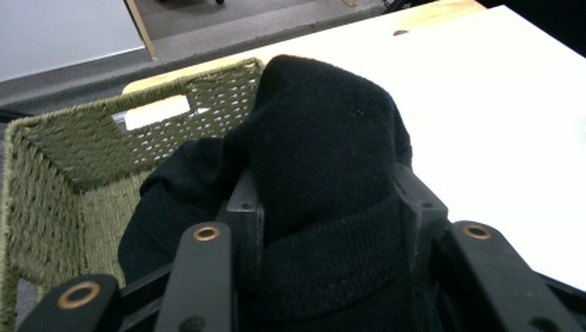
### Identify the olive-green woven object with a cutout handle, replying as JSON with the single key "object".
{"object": "basket"}

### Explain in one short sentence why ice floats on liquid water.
Ice floats because it is less dense than liquid water.

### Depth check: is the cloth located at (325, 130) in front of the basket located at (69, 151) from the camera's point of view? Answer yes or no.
yes

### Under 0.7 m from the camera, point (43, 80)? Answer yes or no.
no

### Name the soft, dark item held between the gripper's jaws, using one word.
Cloth

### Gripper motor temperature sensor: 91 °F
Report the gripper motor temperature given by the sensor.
91 °F

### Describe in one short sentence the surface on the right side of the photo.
It is a bright white tabletop with a light wood-coloured edge.

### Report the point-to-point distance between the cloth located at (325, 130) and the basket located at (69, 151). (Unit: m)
0.344 m

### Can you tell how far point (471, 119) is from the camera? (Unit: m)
0.469 m

